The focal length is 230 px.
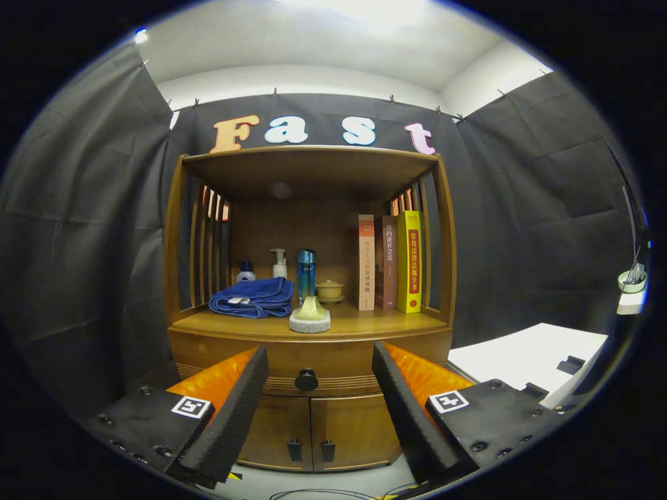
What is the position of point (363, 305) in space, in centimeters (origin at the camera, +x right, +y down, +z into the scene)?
(8.0, 16.5, 57.2)

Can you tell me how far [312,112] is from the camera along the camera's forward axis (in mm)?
1204

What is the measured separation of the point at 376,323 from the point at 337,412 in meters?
0.229

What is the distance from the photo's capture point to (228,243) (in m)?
0.695

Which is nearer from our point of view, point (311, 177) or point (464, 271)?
point (311, 177)

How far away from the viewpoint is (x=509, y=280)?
3.784 feet

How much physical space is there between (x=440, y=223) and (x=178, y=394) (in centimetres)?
49.5

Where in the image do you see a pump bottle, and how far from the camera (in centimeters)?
(278,264), 69.3 centimeters

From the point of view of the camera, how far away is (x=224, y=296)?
47.2cm

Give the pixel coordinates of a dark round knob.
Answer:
[307,380]

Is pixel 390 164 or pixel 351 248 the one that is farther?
pixel 351 248

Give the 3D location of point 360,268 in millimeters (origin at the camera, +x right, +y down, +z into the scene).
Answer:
(69, 54, 581)

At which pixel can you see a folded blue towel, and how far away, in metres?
(254,297), 0.487 metres

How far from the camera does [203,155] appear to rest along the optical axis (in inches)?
15.25

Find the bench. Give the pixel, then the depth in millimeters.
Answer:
(372, 324), 430 millimeters

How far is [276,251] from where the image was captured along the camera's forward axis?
0.703 metres

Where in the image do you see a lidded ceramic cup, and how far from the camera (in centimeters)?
[329,291], 65.2 centimeters

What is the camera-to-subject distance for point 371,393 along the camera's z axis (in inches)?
13.80

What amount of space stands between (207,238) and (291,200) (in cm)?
32.2

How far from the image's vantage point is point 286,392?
0.336 metres

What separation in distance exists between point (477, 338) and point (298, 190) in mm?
1383

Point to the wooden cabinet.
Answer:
[309, 430]

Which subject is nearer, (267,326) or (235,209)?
(267,326)
